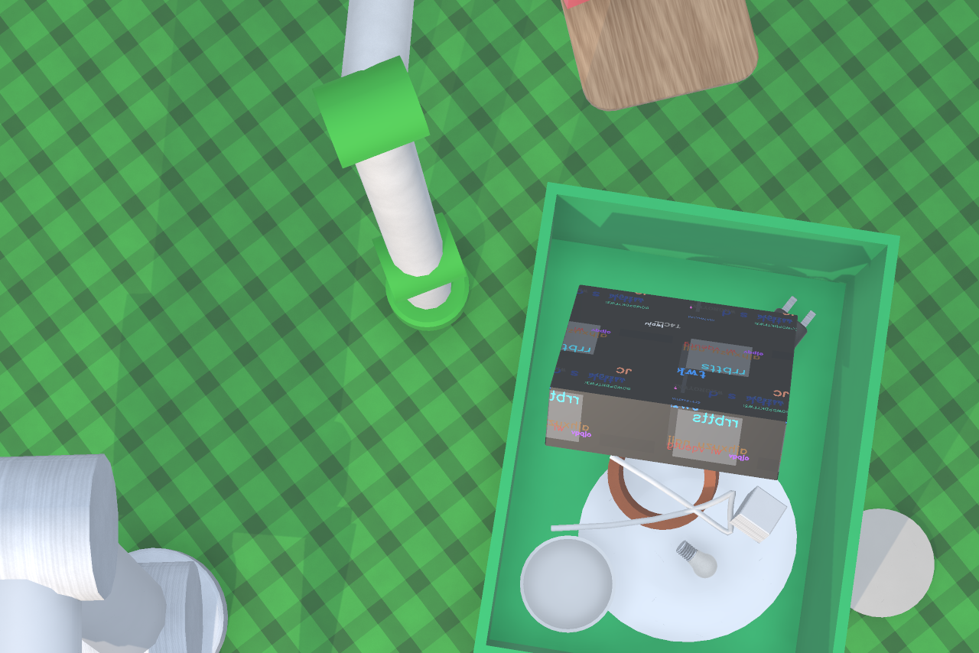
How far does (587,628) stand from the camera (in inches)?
70.80

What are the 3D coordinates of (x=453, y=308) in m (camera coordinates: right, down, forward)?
(-0.034, -0.017, 1.883)

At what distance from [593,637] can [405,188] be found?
0.566m

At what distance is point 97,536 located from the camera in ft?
4.454

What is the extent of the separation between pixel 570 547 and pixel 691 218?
324 millimetres

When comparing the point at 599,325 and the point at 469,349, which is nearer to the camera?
the point at 599,325

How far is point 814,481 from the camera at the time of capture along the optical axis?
189.0 centimetres

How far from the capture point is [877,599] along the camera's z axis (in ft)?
6.148

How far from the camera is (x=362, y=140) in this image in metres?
1.370

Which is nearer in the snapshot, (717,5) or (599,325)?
(599,325)

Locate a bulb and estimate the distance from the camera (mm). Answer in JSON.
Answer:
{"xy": [697, 560], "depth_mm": 1814}

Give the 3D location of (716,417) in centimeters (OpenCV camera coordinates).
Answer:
(18.4, 7.4, 163.7)

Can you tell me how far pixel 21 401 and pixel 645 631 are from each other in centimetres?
62.4

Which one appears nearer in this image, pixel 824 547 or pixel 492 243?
pixel 824 547

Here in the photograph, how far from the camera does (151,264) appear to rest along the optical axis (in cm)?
192.8

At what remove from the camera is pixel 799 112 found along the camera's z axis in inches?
76.34

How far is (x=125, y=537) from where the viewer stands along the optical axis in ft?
6.215

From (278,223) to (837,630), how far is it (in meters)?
0.659
